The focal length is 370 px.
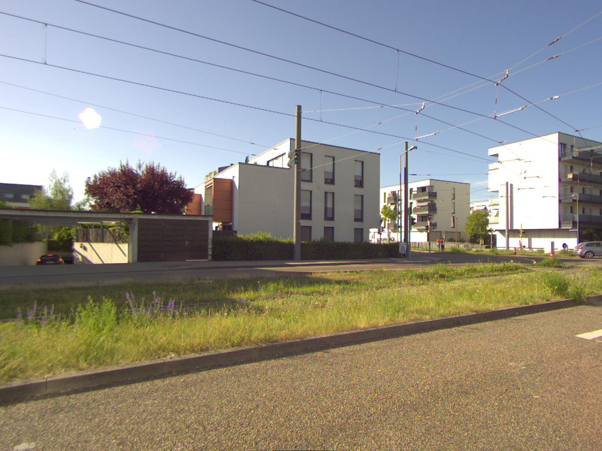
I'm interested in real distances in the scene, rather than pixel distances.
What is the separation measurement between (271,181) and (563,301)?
2239cm

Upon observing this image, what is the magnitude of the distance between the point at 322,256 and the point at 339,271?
9.96 metres

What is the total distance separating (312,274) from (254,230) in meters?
14.5

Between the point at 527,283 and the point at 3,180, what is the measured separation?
7585cm

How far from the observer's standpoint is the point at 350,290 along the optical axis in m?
9.77

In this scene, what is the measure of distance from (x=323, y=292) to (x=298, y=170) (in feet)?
52.3

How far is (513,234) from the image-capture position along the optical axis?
59794 millimetres

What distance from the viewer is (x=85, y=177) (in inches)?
1244

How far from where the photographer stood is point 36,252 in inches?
1224

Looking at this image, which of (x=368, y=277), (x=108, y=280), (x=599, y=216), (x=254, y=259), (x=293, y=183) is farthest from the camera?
(x=599, y=216)

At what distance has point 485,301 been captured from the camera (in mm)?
7099

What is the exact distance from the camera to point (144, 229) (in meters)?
20.4

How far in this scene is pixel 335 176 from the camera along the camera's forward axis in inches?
1243

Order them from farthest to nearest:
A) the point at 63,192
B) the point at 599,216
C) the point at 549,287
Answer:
the point at 599,216
the point at 63,192
the point at 549,287

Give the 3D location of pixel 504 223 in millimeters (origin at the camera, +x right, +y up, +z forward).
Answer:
(32307, 312, 58550)

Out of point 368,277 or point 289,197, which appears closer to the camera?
point 368,277

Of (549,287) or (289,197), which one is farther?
(289,197)

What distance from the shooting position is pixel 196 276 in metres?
12.7

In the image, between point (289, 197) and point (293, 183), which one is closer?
point (293, 183)

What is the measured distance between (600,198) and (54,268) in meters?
72.3

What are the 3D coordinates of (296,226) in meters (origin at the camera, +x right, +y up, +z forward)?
(-0.31, -0.07, 24.52)

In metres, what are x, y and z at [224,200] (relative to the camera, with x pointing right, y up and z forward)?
(-5.69, 1.79, 27.63)

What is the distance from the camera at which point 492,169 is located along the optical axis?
201 feet
